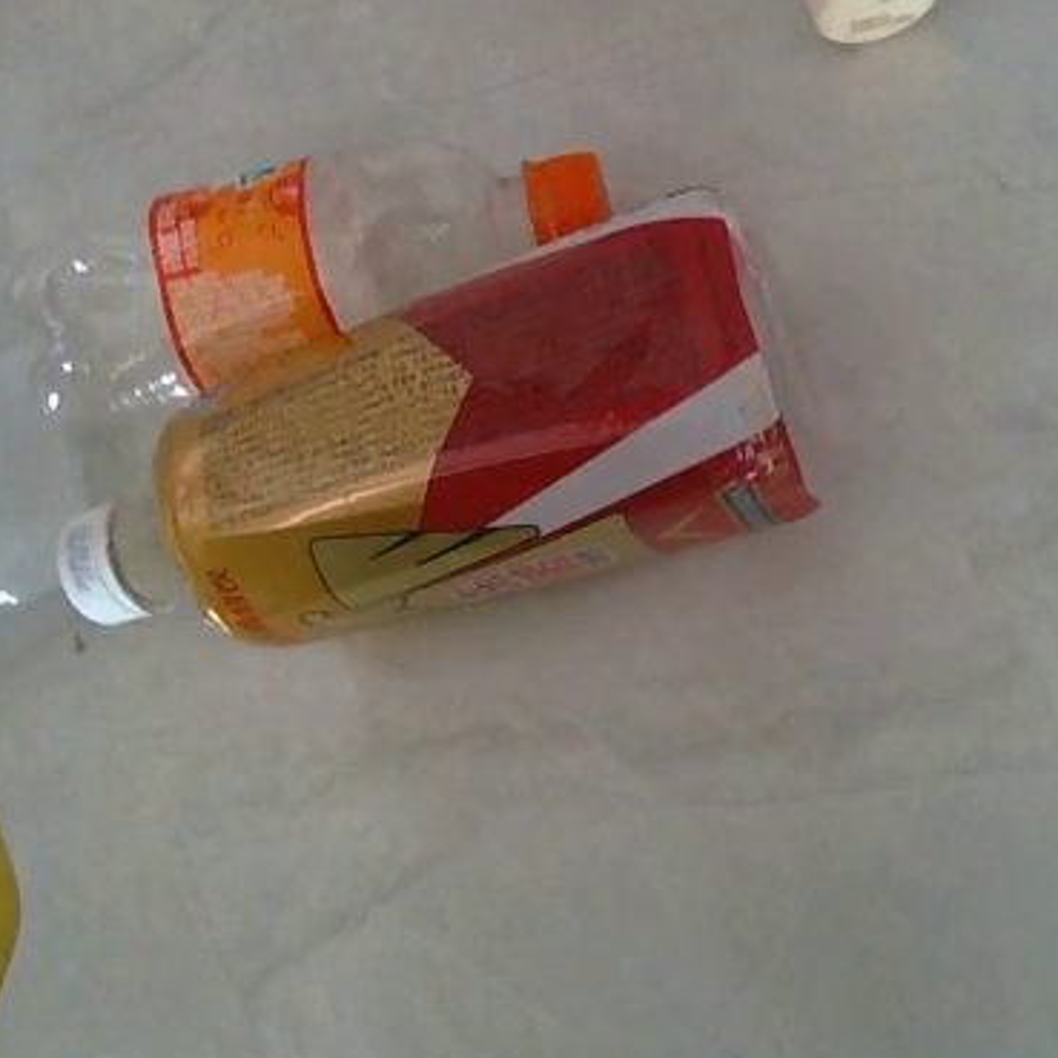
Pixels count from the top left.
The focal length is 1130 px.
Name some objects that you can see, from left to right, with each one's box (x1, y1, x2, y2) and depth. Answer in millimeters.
clear plastic container: [17, 143, 611, 424], 275 mm
clear plastic container: [54, 192, 817, 642], 217 mm

